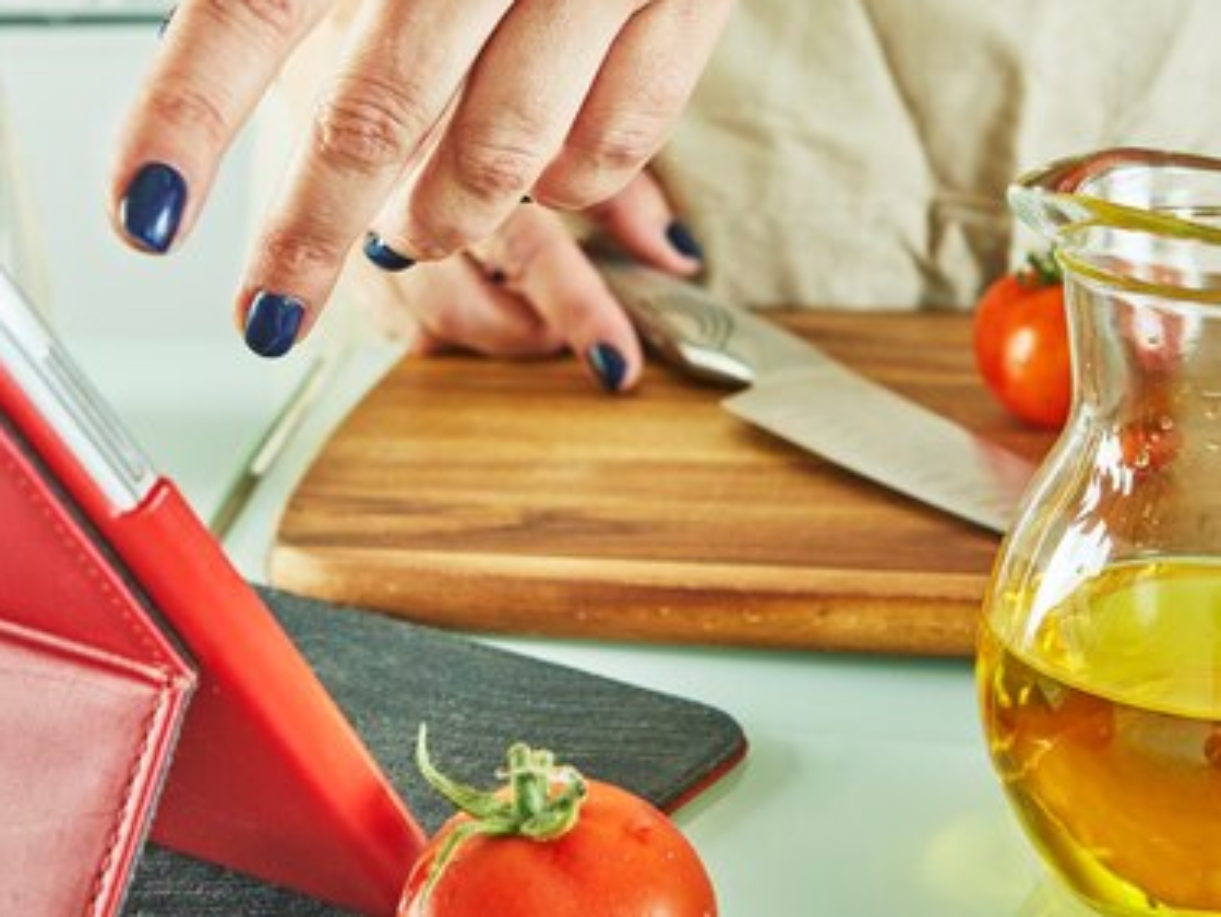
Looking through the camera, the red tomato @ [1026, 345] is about 47.2 in away.
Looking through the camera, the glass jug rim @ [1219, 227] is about 34.8 in away.
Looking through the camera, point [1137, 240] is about 34.4 in away.
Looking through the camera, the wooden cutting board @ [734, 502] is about 44.9 in away.
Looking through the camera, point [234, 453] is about 48.8 in away.
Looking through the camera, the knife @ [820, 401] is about 47.4 in away.
